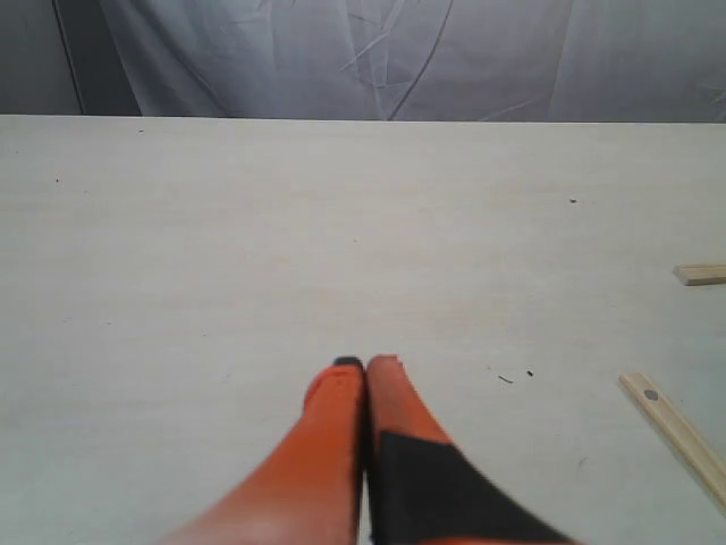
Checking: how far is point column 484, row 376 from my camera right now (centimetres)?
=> Around 35.0 centimetres.
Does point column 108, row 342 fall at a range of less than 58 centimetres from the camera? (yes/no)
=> Yes.
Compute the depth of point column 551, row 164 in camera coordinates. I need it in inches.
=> Around 23.7 inches.
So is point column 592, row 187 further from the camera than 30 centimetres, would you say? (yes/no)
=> Yes.
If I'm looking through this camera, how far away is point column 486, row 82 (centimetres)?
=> Around 78.9 centimetres.
